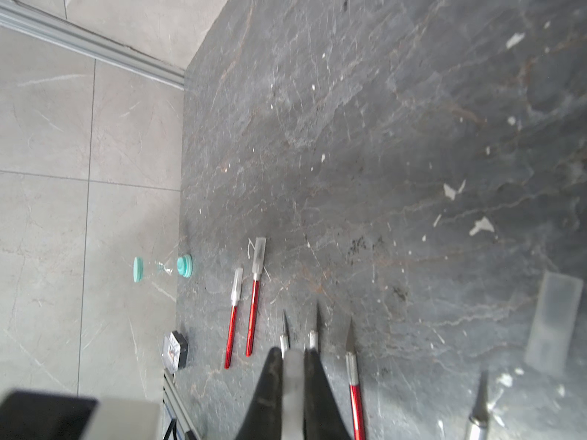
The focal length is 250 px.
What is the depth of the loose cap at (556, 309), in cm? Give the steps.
Physical size ≈ 4.4 cm
Edge pixels: (542, 372), (564, 274)
Apparent size = √((564 - 542)² + (372 - 274)²) = 100 px
Distance = focal length · physical size / apparent size = 250 · 4.4 / 100 = 11.0 cm
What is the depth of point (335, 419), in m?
0.062
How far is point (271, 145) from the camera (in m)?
0.302
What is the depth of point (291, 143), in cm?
27.1
